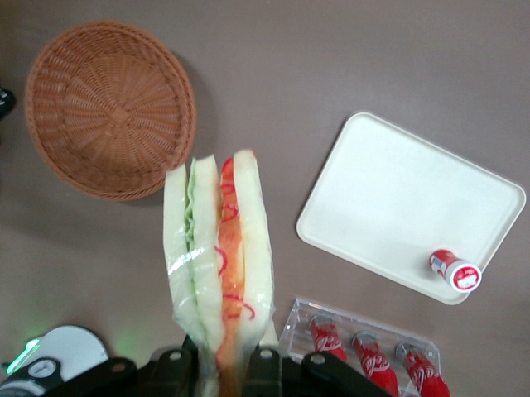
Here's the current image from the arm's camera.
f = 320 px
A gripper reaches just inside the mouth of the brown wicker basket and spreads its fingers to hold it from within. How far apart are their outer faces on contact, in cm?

~27.1 centimeters

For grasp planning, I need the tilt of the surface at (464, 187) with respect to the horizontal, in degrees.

~1 deg

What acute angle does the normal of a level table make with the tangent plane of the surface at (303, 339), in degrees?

~90 deg

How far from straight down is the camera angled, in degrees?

~10 deg

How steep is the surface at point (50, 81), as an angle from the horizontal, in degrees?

~57 deg

